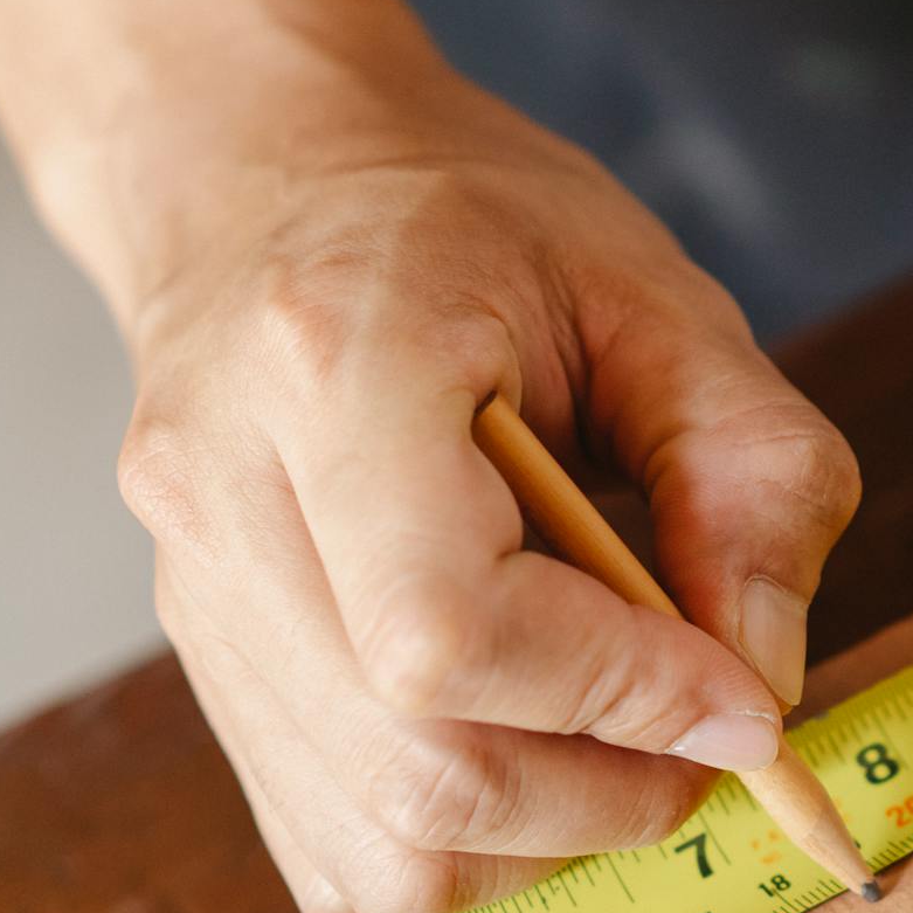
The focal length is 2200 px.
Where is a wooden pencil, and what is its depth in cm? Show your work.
Position in the image: (637, 587)
Edges: (484, 407), (876, 897)
Apparent span = √((876 - 484)² + (897 - 407)²) = 628 px
Physical span ≈ 7.6 cm
Depth = focal length × physical span / apparent span = 2200 × 7.6 / 628 = 26.6 cm
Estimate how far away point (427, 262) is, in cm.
27.7
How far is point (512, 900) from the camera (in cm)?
28.1
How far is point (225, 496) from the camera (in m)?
0.270
